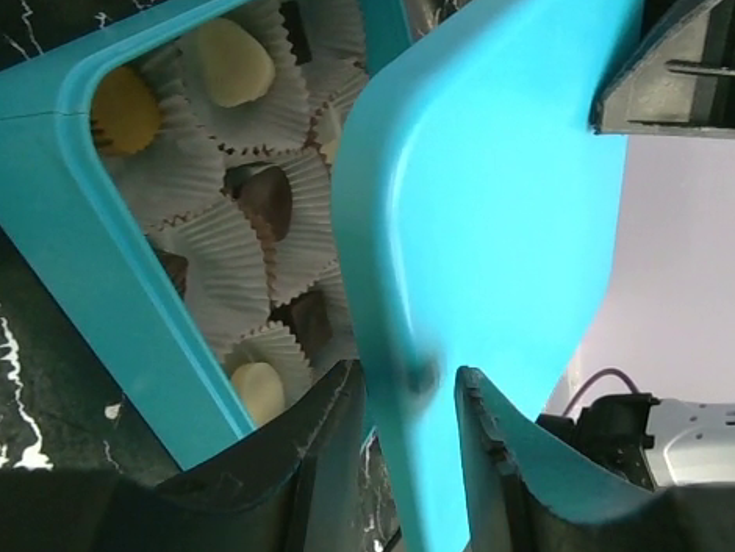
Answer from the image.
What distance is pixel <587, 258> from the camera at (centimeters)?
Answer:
26 cm.
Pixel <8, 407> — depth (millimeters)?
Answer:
202 mm.
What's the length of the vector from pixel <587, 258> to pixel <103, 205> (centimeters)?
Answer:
19 cm.
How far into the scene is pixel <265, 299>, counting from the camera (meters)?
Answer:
0.26 m.
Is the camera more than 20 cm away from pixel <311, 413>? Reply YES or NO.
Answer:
NO.
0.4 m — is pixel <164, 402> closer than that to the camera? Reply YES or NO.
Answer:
YES.
